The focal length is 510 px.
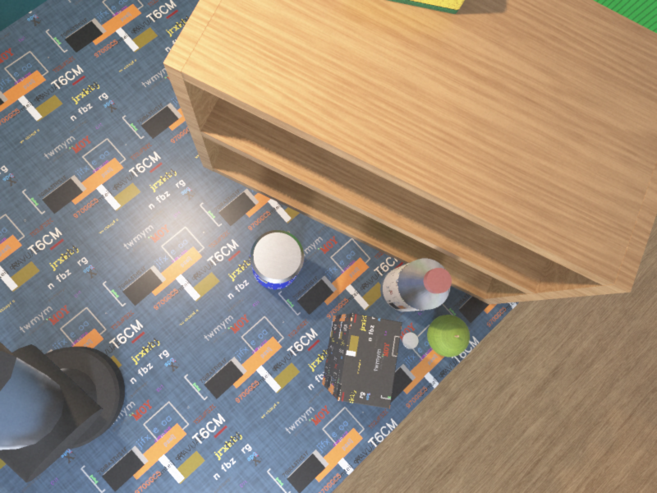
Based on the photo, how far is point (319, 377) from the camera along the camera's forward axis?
72.5 centimetres

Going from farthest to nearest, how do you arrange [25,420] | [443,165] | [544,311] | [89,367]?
1. [544,311]
2. [89,367]
3. [443,165]
4. [25,420]

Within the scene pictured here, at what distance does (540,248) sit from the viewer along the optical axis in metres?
0.472

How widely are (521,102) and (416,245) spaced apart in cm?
30.2

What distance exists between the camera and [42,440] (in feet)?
1.655

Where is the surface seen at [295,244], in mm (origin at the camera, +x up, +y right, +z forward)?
(3, -41, 625)

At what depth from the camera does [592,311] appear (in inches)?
64.05

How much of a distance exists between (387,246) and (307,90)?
334 millimetres

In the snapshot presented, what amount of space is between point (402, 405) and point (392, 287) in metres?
0.182

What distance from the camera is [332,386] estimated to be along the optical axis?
24.64 inches

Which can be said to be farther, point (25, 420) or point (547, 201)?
point (547, 201)

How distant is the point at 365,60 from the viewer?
47.7 centimetres

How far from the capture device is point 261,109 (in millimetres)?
457

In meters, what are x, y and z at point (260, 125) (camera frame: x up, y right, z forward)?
(0.144, -0.080, 0.603)

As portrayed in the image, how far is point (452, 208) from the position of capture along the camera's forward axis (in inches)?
18.67

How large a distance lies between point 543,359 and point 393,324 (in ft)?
3.899

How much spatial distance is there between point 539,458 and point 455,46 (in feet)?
4.695

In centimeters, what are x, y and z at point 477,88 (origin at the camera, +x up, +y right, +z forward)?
(15.1, 14.3, 48.7)

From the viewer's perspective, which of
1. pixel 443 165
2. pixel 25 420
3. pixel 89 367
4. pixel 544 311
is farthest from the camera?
pixel 544 311

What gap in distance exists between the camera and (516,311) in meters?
1.595

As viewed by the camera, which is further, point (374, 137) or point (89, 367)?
point (89, 367)

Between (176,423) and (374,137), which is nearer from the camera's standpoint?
(374,137)

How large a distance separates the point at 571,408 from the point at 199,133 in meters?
1.466
